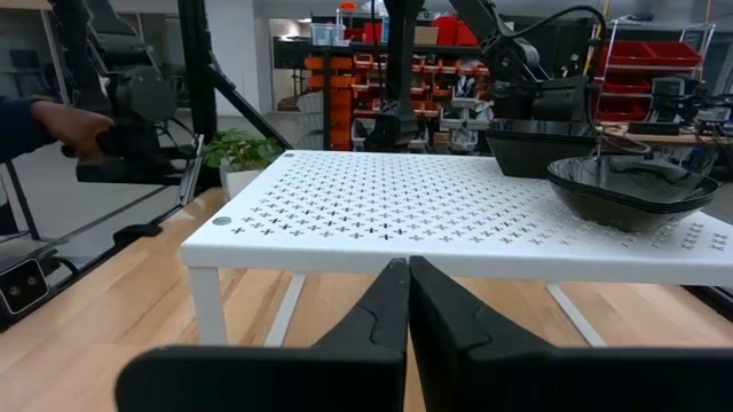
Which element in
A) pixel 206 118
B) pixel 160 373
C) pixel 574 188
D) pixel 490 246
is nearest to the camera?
pixel 160 373

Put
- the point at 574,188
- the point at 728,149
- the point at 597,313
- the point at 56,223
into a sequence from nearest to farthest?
the point at 574,188, the point at 597,313, the point at 56,223, the point at 728,149

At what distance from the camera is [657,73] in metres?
3.091

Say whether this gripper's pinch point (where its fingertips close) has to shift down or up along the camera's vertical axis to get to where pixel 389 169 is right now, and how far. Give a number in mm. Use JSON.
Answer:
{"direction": "up", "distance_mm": 54}

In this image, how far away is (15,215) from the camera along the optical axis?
2155 millimetres

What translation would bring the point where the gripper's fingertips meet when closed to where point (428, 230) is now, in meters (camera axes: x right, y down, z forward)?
(0.027, -0.005, 0.112)

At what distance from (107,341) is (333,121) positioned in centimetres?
242.4

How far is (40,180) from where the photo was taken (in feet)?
9.215

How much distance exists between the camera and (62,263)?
1.420ft

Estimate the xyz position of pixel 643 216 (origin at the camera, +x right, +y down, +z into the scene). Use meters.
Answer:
(0.163, 0.006, 0.216)

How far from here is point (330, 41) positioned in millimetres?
2562

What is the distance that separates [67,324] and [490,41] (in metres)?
0.627

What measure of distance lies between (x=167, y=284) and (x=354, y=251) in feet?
1.075

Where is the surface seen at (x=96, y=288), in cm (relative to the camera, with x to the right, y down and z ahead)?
(-30.2, 9.1, 41.1)

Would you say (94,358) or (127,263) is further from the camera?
(127,263)

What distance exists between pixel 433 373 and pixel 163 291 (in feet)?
1.380

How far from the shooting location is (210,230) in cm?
21.2

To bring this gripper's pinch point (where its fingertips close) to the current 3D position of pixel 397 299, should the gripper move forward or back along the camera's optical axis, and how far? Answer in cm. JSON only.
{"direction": "back", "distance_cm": 3.3}

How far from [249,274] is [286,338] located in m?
0.128

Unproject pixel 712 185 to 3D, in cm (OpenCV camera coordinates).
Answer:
(21.7, -1.4, 23.0)

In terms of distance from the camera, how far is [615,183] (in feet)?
0.887

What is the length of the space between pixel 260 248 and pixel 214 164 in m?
0.520

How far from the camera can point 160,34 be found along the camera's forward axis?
10.601ft

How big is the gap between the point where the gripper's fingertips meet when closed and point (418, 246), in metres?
0.093

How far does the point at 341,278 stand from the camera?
0.451 meters

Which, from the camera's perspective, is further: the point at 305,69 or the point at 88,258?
the point at 305,69

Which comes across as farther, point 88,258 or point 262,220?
point 88,258
